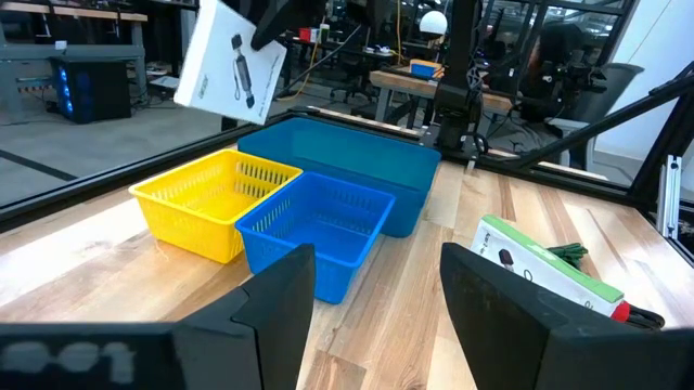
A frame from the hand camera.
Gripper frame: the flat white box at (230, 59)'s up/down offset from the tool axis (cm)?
up: 6.5
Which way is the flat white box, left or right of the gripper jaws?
left
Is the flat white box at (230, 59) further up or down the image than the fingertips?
up
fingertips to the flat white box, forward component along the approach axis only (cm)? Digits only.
22.2
